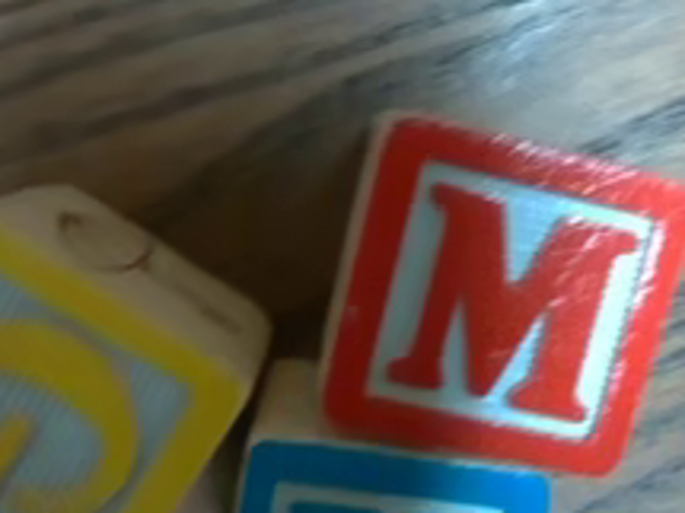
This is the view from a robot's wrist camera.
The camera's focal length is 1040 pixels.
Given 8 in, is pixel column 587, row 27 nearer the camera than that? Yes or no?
yes
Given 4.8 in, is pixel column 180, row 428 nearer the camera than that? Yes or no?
yes
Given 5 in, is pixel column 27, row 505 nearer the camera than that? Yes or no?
yes
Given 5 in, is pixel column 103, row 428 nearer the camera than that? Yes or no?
yes
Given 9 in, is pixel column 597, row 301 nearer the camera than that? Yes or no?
yes
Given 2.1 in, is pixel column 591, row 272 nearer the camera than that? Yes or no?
no
